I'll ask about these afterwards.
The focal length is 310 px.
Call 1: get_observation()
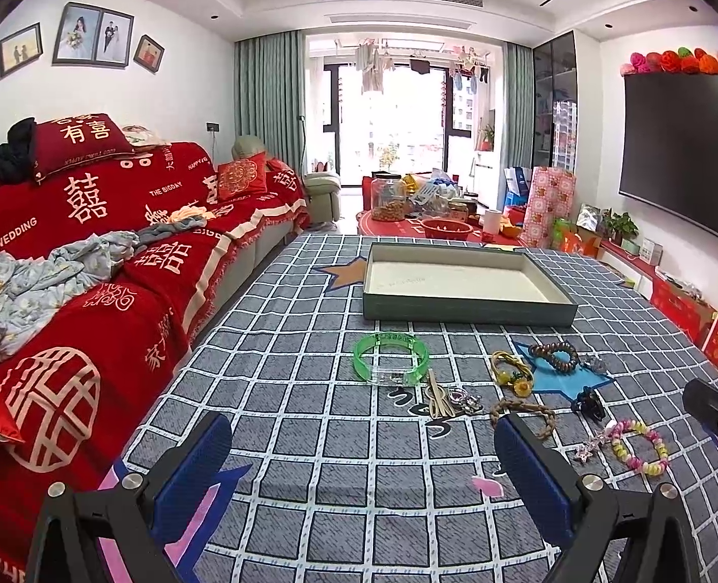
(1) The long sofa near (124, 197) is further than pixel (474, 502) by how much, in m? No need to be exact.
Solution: 1.1
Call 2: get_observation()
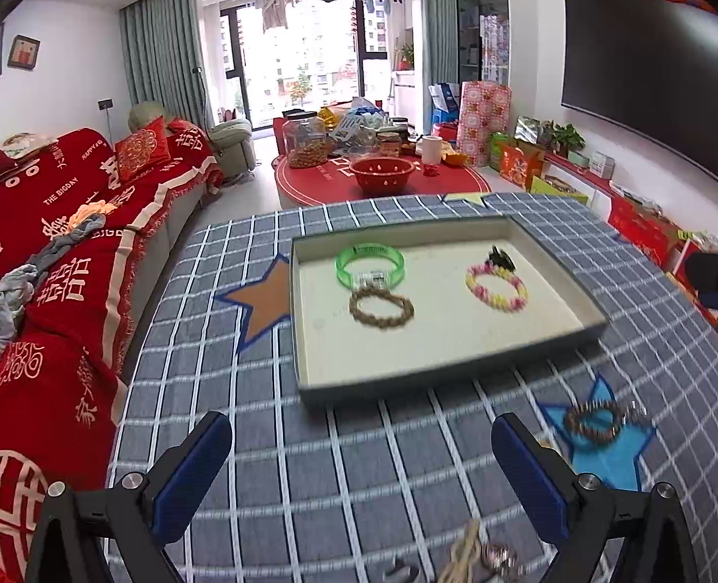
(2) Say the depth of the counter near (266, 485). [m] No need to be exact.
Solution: 0.2
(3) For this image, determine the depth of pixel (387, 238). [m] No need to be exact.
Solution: 0.4
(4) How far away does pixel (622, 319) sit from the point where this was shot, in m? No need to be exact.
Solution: 0.3
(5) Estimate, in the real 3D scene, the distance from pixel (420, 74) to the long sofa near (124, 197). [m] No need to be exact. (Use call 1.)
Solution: 4.4
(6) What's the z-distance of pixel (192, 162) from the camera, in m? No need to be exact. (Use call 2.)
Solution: 1.7
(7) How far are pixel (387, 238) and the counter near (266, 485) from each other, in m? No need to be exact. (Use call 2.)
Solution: 0.3
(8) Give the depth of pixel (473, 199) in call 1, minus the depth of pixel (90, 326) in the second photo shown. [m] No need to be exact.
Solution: 0.9
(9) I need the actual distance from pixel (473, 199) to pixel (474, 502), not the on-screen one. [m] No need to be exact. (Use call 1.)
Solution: 1.6
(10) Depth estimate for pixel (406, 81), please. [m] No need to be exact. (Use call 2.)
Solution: 3.5
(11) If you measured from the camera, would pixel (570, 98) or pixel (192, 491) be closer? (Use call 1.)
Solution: pixel (192, 491)
